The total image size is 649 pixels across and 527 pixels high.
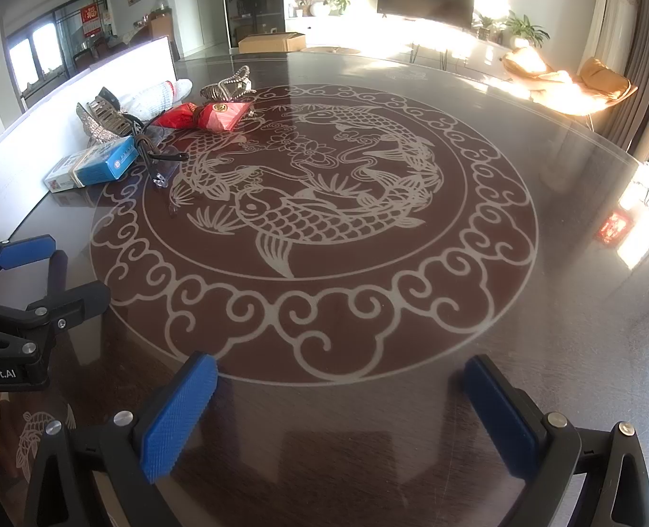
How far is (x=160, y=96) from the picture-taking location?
0.884ft

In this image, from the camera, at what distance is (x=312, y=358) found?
0.378 ft

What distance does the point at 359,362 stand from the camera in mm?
113

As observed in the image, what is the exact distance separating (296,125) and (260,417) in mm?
229

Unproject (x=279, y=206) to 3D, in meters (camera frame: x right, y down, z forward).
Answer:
(-0.027, -0.034, 0.172)

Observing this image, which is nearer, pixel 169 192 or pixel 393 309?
pixel 393 309

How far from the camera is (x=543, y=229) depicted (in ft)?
0.52

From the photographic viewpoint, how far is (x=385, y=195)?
175mm

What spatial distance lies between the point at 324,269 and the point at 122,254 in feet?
0.43

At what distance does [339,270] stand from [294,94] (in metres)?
0.25

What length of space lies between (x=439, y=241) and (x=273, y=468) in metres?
0.14

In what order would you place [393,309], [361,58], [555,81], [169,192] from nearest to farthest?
[393,309], [169,192], [361,58], [555,81]

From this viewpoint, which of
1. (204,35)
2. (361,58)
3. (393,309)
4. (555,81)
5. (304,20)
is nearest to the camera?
(393,309)

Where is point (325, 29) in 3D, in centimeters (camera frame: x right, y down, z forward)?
(-2.7, -236.3, 225.5)

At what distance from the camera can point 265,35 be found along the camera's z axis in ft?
7.61

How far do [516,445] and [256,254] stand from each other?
14.0cm

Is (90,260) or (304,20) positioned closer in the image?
(90,260)

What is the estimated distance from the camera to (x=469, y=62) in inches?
75.25

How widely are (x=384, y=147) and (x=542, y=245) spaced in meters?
0.14

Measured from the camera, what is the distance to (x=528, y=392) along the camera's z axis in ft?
0.32

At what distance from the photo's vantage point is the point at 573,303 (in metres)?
0.12

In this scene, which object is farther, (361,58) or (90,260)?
(361,58)

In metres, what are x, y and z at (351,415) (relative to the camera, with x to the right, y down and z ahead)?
(0.010, 0.058, 0.100)
